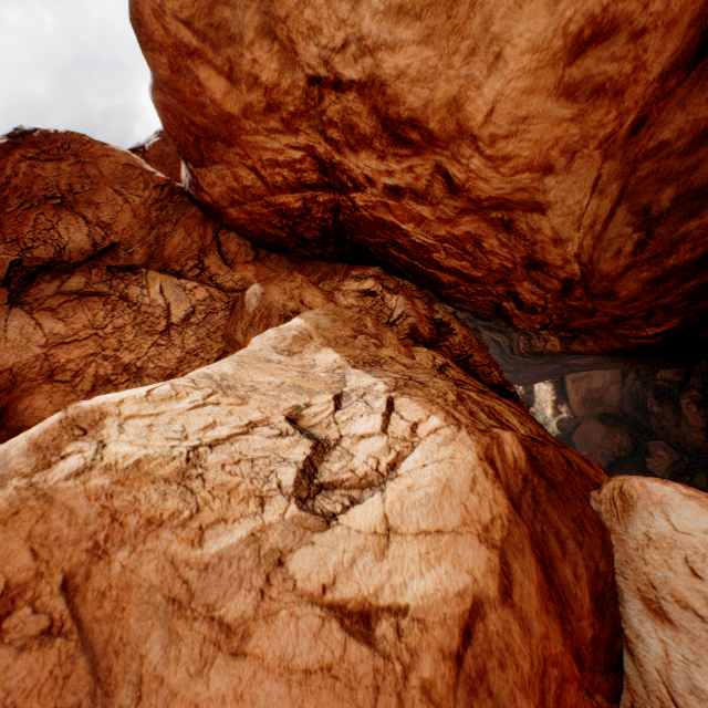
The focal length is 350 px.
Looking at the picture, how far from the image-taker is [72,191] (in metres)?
17.4

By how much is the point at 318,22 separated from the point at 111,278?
478 inches

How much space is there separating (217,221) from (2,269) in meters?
9.34

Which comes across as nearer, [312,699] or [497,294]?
[312,699]

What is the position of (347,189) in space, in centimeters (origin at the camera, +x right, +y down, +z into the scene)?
(-23, -628, 1352)

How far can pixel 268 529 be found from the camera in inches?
190

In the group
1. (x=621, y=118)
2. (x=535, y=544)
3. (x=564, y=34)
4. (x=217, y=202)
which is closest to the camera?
(x=535, y=544)

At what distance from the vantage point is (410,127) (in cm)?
1004

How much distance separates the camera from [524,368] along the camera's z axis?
68.6ft

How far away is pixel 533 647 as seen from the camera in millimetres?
4605

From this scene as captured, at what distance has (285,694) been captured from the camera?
152 inches

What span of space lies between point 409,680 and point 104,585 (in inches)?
147

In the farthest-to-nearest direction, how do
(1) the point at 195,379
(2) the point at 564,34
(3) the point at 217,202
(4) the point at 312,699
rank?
1. (3) the point at 217,202
2. (2) the point at 564,34
3. (1) the point at 195,379
4. (4) the point at 312,699

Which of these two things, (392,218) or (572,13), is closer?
(572,13)

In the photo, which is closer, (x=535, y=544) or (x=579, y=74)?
(x=535, y=544)

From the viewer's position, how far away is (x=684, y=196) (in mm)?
9664

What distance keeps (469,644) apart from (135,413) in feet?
19.8

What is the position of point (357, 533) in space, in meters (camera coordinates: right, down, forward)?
(0.06, 2.59, 5.11)

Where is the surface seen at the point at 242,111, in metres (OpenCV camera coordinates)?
(-3.73, -8.15, 11.88)

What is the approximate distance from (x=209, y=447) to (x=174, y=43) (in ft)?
39.6

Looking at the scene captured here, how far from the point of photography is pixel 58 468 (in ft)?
15.4

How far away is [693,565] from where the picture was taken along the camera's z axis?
477cm

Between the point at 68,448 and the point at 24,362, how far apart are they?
411 inches
